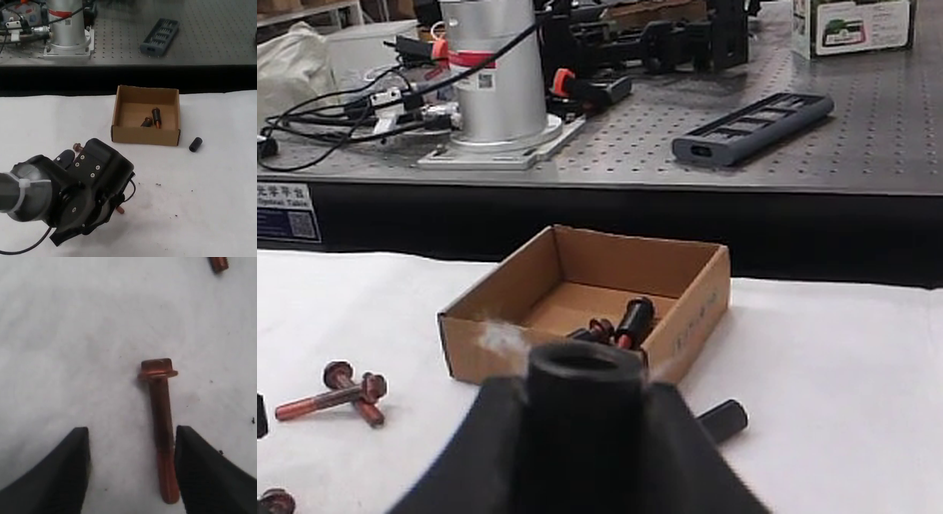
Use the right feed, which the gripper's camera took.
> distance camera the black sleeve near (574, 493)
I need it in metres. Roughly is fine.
0.10
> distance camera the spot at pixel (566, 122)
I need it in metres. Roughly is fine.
0.83
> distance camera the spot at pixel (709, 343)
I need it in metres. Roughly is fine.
0.51
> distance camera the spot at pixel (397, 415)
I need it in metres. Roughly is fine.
0.47
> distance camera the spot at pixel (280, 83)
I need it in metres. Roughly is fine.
3.20
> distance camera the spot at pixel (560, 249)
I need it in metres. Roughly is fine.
0.61
